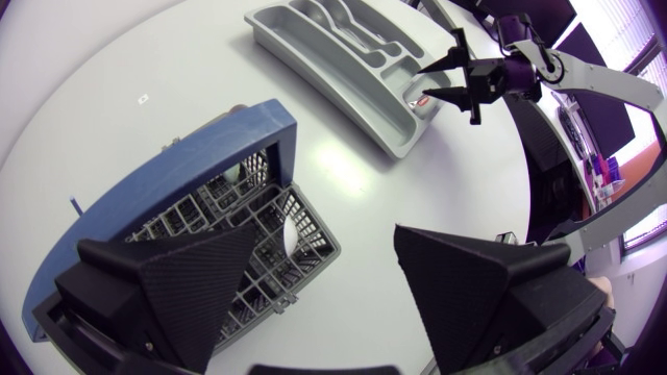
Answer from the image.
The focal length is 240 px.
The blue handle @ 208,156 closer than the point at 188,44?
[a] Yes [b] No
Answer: [a] Yes
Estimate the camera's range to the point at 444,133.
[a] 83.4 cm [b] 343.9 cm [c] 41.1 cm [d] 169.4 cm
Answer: [c] 41.1 cm
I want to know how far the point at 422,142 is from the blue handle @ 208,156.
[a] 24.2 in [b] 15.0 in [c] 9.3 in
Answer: [b] 15.0 in
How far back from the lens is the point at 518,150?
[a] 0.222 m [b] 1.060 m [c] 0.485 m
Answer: [c] 0.485 m
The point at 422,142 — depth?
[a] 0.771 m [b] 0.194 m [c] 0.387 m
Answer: [c] 0.387 m
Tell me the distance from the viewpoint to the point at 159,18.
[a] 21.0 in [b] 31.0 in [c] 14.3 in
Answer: [c] 14.3 in
